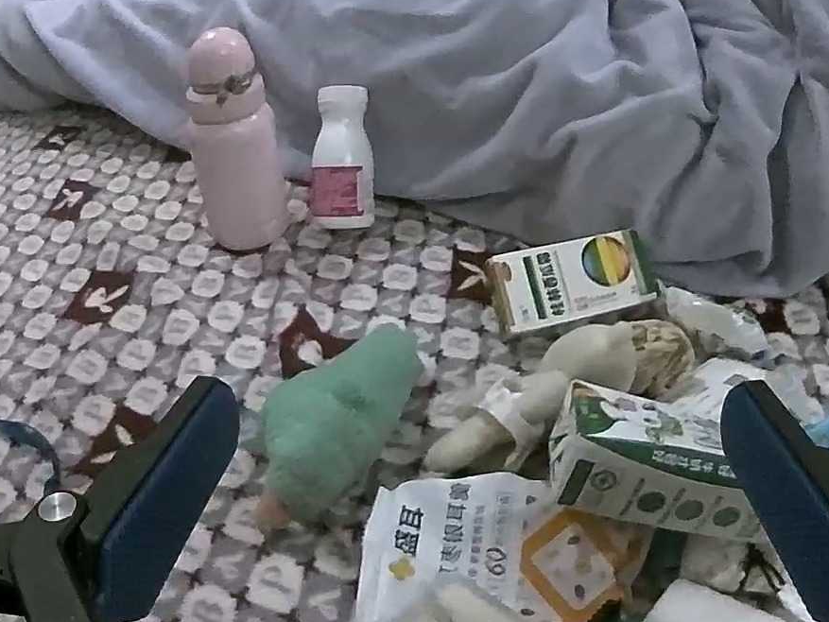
If the arm adds an item to the right end of the row formed by the blue strap near (7, 427) and the small white bottle near (343, 154), which one does it go next to, the small white bottle near (343, 154) or the blue strap near (7, 427)? Answer: the small white bottle
If the arm adds an item to the left end of the row formed by the small white bottle near (343, 154) and the blue strap near (7, 427), which one does it go next to, the small white bottle near (343, 154) or the blue strap near (7, 427)? Answer: the blue strap
Considering only the small white bottle near (343, 154) and the blue strap near (7, 427), is the blue strap near (7, 427) in the background or the foreground? Answer: the foreground
To focus on the small white bottle near (343, 154) instead of the blue strap near (7, 427), should a photographer set the lens nearer or farther? Answer: farther
